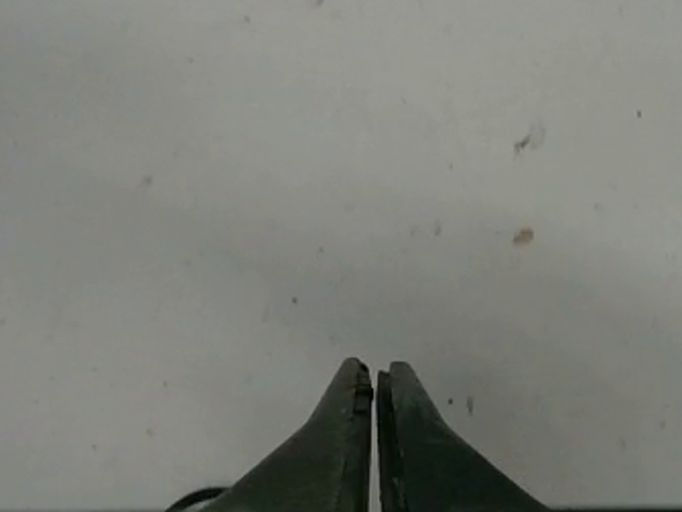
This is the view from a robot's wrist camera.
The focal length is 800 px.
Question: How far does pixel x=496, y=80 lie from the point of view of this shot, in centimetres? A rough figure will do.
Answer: It's roughly 23 centimetres from the lens.

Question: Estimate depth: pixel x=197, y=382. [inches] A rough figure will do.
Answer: It's about 9 inches away.

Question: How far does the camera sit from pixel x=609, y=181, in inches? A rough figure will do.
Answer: That's 8 inches.

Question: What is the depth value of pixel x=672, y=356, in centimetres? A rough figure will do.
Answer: About 19 centimetres.

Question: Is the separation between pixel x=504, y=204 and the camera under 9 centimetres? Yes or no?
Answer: No

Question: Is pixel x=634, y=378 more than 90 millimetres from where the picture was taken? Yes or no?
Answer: Yes

